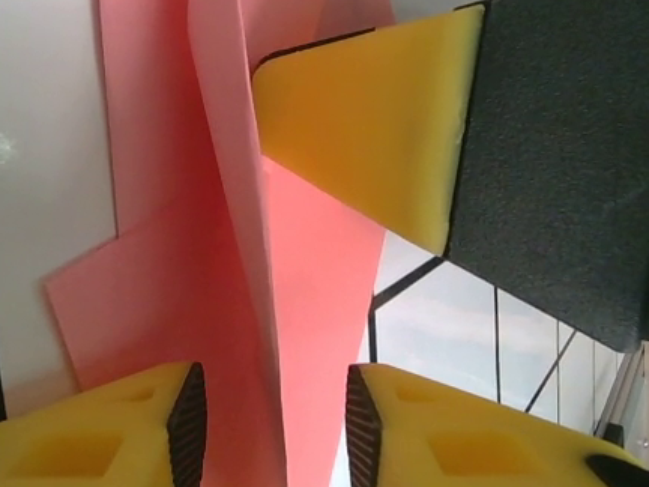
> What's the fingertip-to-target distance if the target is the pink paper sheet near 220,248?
Approximately 2.8 centimeters.
